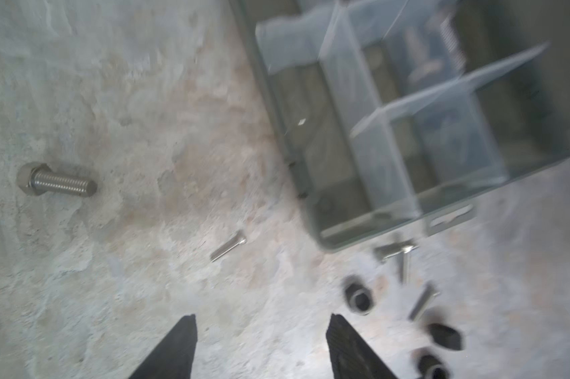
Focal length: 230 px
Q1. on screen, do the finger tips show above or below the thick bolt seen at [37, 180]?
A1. In the photo, the finger tips are below the thick bolt seen at [37, 180].

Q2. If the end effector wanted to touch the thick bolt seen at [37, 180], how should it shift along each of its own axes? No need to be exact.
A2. 19 centimetres left, 1 centimetre up, 12 centimetres forward.

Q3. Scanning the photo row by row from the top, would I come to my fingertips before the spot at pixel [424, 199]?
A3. No.

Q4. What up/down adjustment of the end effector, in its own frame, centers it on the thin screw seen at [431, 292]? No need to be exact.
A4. Move the gripper 8 centimetres down.

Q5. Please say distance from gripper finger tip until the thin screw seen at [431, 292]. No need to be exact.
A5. 19 centimetres.

